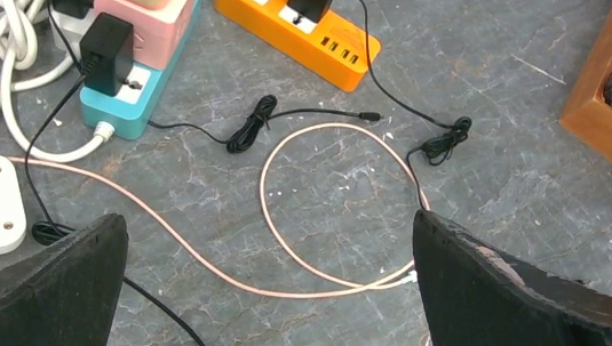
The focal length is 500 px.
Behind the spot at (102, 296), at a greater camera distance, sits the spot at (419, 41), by forty centimetres.
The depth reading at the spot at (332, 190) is forty-two centimetres.
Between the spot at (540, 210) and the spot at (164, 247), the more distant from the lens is the spot at (540, 210).
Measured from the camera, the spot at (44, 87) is thirty-eight centimetres away.
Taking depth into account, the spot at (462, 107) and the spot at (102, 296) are forty-four centimetres apart.
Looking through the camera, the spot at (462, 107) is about fifty centimetres away.
